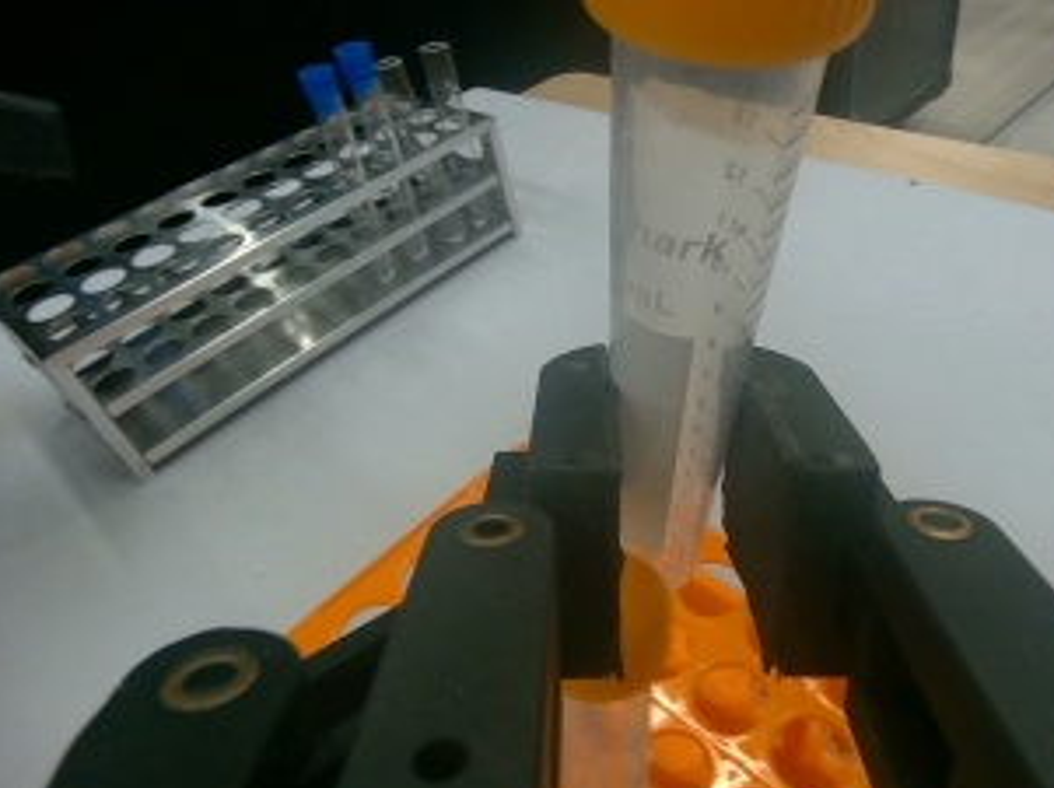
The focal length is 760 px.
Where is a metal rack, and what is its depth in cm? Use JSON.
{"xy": [180, 306], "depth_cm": 35.4}
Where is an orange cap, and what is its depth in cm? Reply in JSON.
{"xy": [716, 43], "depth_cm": 5.7}
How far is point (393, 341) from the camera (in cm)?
39.6
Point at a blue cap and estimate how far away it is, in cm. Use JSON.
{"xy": [320, 78], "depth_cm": 34.5}
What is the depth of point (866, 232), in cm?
40.8
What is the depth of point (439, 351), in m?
0.38
